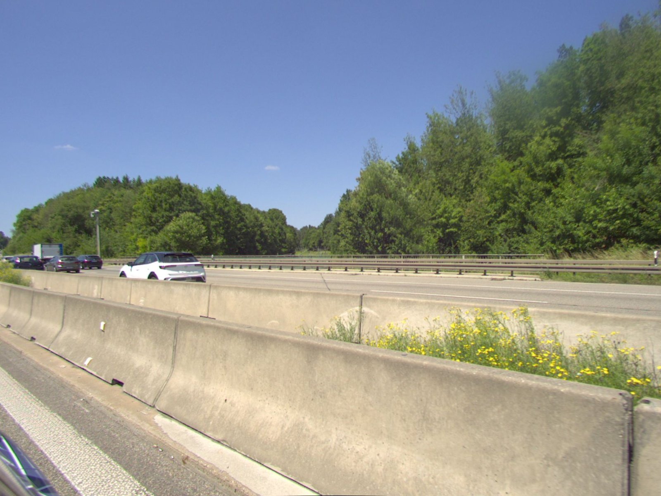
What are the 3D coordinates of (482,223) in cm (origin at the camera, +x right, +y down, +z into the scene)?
(1304, -207, 3510)

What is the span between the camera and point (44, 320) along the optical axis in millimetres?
7099

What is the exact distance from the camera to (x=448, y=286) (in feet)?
53.1

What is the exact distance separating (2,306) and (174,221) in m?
44.5

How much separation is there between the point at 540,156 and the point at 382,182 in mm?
12308

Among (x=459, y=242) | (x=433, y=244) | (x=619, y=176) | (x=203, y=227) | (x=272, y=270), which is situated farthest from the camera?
(x=203, y=227)

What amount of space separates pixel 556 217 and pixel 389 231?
11.7 m

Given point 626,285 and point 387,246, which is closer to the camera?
point 626,285

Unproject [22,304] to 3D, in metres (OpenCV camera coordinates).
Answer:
(-5.88, 1.04, 7.98)

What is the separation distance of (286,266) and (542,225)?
738 inches

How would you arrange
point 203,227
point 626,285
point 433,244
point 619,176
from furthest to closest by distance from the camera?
point 203,227, point 433,244, point 619,176, point 626,285

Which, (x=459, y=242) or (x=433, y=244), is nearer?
(x=433, y=244)

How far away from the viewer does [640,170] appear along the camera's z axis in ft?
78.1

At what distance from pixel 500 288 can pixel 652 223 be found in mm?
13136

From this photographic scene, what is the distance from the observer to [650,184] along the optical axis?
73.8ft

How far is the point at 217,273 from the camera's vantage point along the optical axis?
12221 mm

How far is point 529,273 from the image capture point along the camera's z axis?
2044 cm

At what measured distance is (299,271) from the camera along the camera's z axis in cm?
3054

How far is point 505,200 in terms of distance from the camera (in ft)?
112

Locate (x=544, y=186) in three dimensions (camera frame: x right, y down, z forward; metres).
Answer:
(15.50, -4.33, 29.51)

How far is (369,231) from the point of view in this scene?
1267 inches

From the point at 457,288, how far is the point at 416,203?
66.6 ft

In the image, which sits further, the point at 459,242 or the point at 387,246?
the point at 459,242
